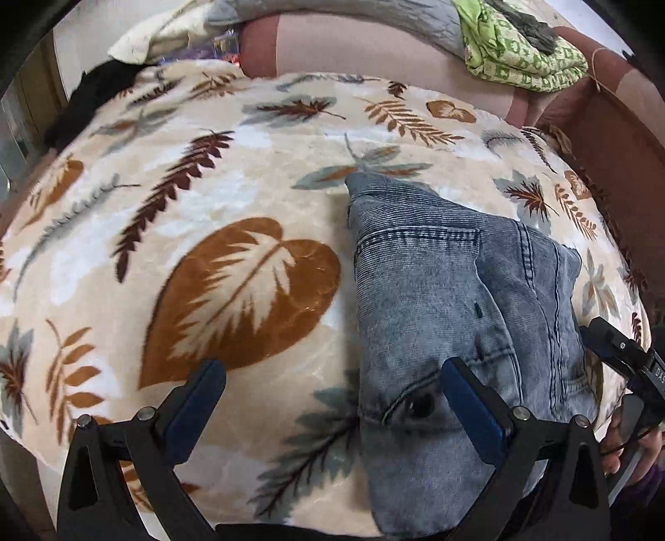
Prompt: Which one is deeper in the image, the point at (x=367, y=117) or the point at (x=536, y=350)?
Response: point at (x=367, y=117)

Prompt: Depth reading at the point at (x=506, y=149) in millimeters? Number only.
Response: 363

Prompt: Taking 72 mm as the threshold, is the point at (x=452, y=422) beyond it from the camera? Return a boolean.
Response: True

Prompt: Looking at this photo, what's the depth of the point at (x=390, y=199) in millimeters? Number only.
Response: 167

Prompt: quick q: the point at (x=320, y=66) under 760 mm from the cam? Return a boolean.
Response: True

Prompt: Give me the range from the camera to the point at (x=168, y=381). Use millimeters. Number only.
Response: 131

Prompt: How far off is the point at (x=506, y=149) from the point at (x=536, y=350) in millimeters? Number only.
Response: 456

